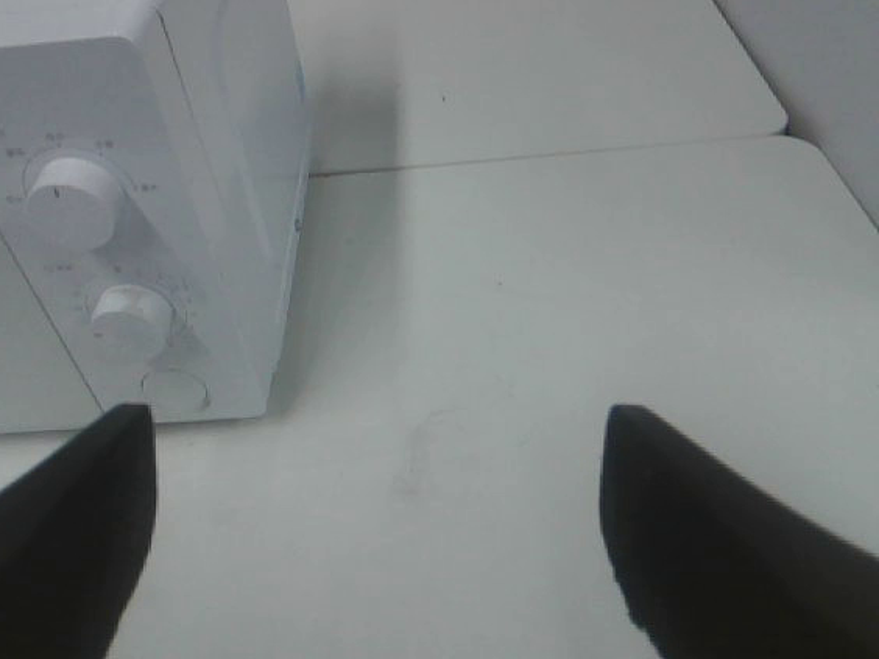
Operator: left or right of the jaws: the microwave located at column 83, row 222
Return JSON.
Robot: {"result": "left"}
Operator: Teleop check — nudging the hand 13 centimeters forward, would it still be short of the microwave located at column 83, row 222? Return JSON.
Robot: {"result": true}
